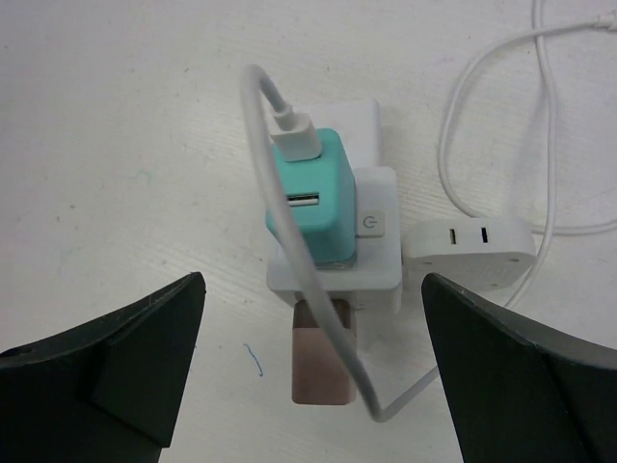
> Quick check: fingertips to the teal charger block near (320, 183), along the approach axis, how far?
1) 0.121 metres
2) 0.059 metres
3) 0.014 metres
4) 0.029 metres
3
